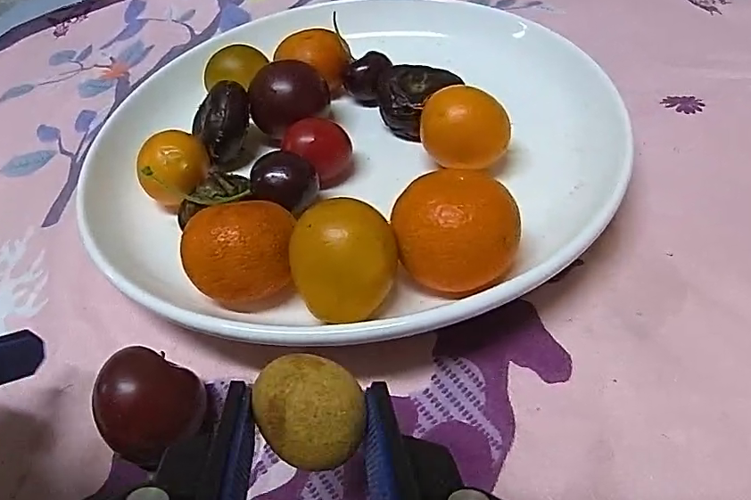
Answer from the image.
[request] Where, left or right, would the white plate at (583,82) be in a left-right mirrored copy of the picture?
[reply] Left
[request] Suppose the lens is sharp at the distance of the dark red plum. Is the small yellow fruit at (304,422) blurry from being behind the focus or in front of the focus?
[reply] In front of the focus
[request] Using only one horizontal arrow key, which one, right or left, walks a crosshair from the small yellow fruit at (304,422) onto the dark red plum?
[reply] Left
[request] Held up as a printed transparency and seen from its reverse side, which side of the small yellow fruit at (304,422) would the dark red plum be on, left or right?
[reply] Right
